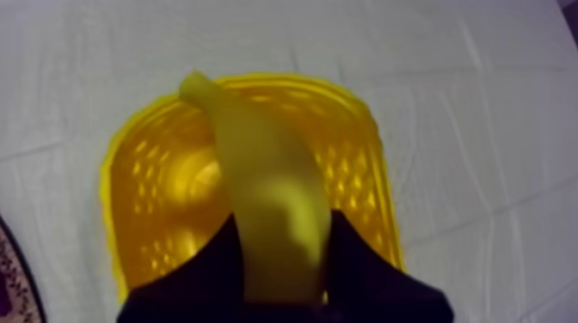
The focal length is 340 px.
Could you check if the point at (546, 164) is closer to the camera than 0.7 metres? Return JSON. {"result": true}
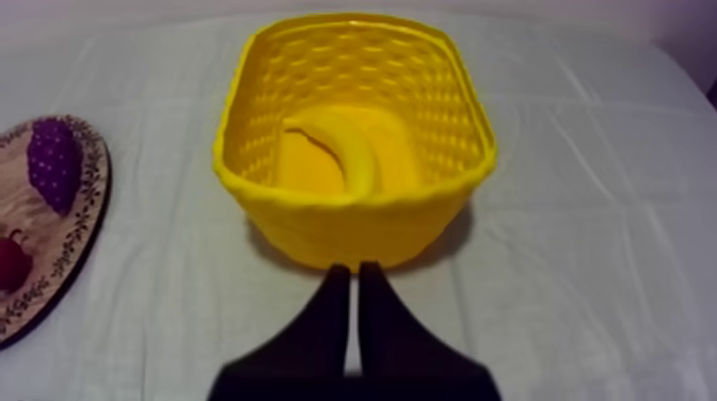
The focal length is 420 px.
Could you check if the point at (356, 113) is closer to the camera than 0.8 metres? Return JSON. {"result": true}
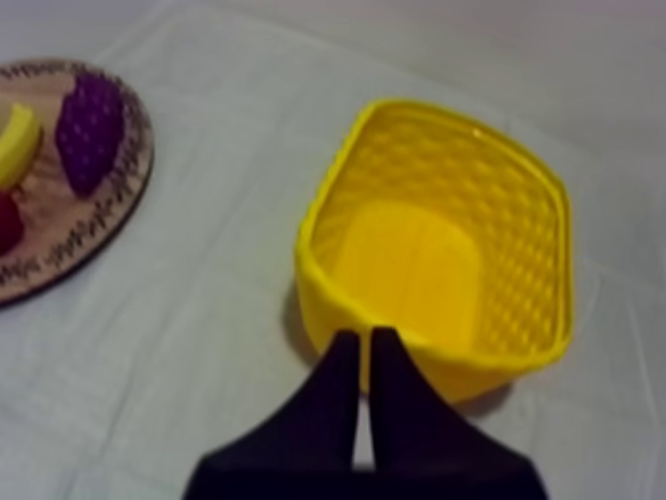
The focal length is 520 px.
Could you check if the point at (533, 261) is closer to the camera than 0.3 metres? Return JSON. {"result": false}
